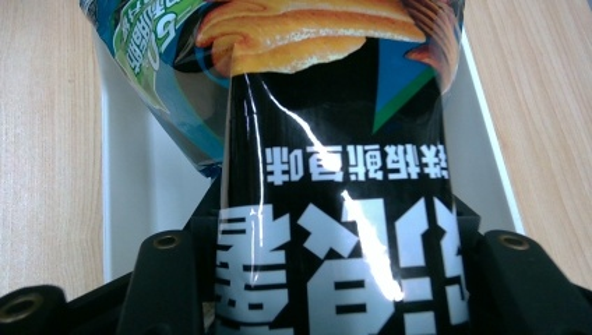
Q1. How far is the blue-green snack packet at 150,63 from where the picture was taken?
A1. 80 millimetres

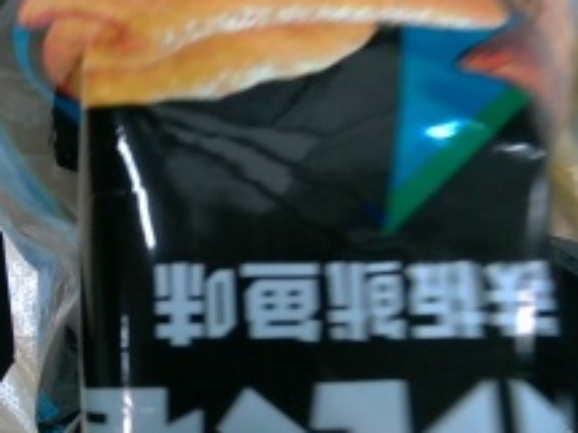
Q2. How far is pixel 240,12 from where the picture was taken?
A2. 51 millimetres

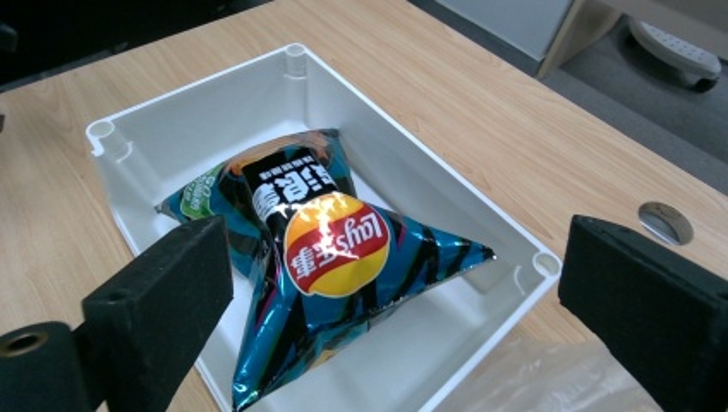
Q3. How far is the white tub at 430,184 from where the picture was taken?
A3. 294 millimetres

